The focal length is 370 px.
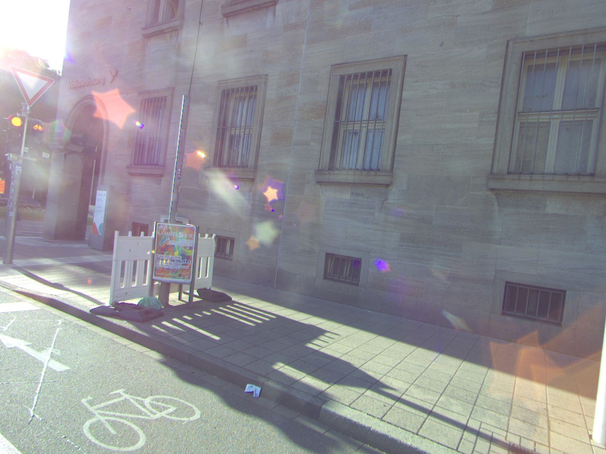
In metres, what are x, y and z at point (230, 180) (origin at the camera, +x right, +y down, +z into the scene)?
(-1.79, -1.11, 9.27)

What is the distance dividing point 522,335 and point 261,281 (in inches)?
206

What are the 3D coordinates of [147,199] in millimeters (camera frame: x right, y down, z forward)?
(-4555, -777, 11030)

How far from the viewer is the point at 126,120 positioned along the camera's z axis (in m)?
11.9

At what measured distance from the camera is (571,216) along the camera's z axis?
18.3 ft

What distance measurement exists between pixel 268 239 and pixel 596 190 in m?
6.04

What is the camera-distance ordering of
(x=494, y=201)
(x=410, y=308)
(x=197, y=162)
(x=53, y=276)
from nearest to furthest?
1. (x=494, y=201)
2. (x=410, y=308)
3. (x=53, y=276)
4. (x=197, y=162)

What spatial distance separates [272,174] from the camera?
28.5ft

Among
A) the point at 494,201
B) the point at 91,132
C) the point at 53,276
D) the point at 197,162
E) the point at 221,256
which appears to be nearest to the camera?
the point at 494,201

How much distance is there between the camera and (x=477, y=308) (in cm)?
614

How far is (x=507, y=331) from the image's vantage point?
232 inches

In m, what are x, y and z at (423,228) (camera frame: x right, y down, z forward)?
(2.18, 0.03, 6.75)

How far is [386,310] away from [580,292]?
3.02m

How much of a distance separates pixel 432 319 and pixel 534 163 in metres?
2.95

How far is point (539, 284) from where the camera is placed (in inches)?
226

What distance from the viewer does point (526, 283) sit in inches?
229

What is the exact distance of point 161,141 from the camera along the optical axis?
35.5ft

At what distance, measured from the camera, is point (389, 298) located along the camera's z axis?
695 centimetres

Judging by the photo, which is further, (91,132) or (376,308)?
(91,132)

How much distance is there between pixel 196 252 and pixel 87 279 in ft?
10.9

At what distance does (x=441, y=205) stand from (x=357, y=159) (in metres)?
1.90

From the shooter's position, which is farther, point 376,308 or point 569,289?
point 376,308

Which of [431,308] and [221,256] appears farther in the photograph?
[221,256]
